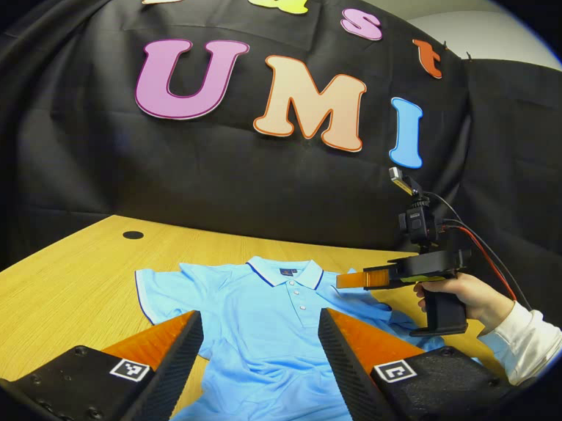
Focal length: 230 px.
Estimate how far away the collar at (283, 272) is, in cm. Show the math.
Physical size ≈ 14.3 cm
Opposite edges: (254, 270), (323, 275)
Size in pixels = √((323 - 254)² + (275 - 270)²) = 69 px
Distance from the camera = focal length · physical size / size in pixels = 230 · 14.3 / 69 = 47.7 cm
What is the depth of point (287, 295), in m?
0.38
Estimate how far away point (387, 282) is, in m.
0.27
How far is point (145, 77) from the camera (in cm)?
51.5
